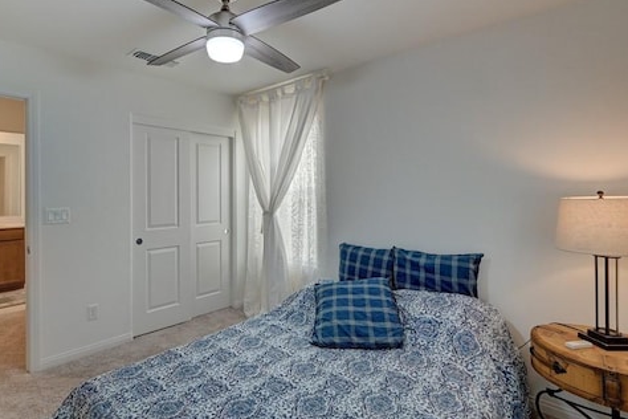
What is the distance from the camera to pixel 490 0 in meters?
2.14

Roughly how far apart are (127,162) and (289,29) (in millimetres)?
1883

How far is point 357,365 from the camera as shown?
1880 mm

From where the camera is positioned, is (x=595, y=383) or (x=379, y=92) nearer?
(x=595, y=383)

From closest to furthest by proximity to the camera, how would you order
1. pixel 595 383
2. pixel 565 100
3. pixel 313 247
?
1. pixel 595 383
2. pixel 565 100
3. pixel 313 247

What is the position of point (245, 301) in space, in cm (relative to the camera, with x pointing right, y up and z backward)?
(-79, -102, -393)

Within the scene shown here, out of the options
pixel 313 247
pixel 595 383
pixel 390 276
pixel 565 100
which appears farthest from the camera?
pixel 313 247

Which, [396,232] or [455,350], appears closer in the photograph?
[455,350]

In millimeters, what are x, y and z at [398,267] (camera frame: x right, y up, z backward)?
(601, -421, -2745)

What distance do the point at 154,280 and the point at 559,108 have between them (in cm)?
351

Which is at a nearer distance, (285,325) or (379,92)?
(285,325)

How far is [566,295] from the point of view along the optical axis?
2356 mm

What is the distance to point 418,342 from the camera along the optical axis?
2.10 m

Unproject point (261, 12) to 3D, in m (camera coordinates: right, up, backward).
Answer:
(-0.25, 0.91, -1.57)

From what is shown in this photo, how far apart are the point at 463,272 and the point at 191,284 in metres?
2.63

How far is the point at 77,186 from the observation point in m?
2.71

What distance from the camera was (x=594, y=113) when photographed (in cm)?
224

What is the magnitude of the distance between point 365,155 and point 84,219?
246 centimetres

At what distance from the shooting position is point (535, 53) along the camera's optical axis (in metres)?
2.37

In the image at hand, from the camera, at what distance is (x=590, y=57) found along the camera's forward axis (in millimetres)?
2222

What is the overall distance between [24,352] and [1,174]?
167 inches

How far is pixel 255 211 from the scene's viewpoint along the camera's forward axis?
3.98 metres

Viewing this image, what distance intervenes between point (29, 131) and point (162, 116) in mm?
1132
